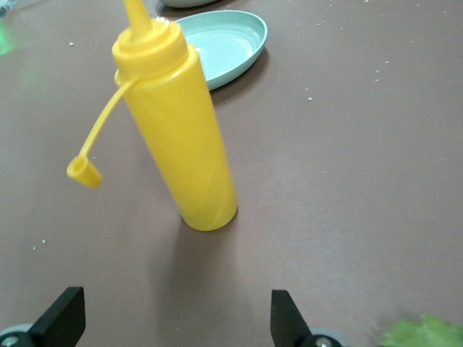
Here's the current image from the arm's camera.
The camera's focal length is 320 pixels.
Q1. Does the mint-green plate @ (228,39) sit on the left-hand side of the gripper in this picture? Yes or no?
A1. No

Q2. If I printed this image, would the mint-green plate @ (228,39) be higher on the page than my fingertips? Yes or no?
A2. Yes

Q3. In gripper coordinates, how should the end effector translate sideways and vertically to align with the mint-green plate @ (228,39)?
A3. 5.1 cm right, 22.5 cm up

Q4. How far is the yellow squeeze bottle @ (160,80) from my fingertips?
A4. Approx. 11.0 cm

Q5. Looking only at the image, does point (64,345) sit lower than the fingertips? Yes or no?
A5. Yes

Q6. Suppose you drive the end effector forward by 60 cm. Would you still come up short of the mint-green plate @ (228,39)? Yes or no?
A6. No

